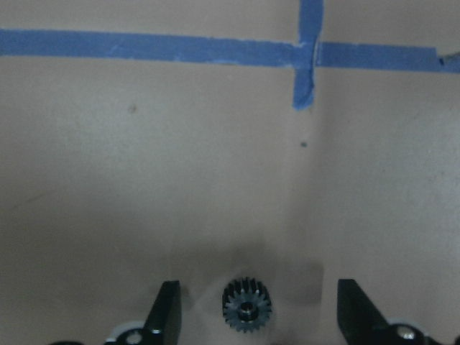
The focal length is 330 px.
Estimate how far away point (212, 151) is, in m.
0.142
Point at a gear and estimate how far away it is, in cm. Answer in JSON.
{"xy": [246, 303], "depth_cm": 14.9}
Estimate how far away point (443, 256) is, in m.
0.158
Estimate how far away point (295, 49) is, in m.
0.136
